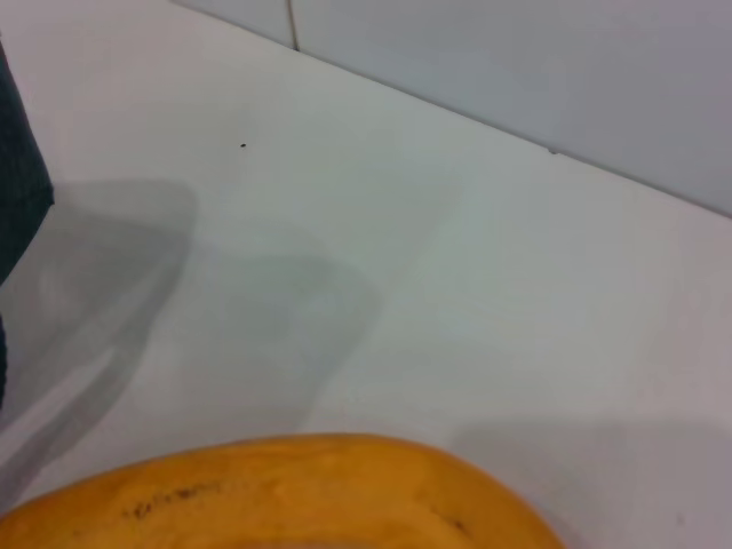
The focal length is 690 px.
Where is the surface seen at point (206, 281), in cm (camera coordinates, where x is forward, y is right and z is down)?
(28.0, -6.8, 0.2)

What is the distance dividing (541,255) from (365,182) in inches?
3.31

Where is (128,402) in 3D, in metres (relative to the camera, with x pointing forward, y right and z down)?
(0.250, -0.088, 0.045)

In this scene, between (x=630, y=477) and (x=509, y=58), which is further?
(x=509, y=58)

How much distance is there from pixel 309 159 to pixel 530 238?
106 mm

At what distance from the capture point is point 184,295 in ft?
0.907

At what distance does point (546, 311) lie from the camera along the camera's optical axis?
268 mm

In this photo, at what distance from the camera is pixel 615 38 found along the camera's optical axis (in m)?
0.257

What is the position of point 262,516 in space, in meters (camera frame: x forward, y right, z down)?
(0.193, -0.031, 0.067)

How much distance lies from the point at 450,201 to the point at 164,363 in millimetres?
136

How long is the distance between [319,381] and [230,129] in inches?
5.61

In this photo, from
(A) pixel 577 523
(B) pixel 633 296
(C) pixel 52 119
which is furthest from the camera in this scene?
(C) pixel 52 119

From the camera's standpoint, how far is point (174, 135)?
0.330 m

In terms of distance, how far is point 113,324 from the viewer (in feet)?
0.883

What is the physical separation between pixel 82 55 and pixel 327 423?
0.249m

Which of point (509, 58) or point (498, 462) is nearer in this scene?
point (498, 462)

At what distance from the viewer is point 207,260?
287 mm

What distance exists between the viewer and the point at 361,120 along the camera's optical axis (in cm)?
33.3

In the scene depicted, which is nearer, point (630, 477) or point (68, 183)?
point (630, 477)

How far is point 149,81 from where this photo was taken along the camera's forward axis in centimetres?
35.3

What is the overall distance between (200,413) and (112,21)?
0.247 meters

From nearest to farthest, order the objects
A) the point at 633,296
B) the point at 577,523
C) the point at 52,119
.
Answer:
1. the point at 577,523
2. the point at 633,296
3. the point at 52,119

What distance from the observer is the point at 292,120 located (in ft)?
1.097
